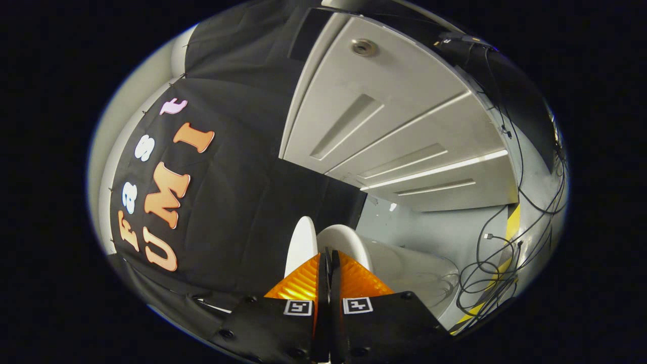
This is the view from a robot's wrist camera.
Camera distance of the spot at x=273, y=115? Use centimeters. 95.6 centimeters.
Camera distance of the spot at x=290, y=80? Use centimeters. 96.6 centimeters.
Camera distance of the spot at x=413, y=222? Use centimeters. 55.1 centimeters.
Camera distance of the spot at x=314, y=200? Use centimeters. 107.1 centimeters.
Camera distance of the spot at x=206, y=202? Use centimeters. 78.4 centimeters.
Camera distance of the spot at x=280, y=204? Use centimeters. 97.7 centimeters.
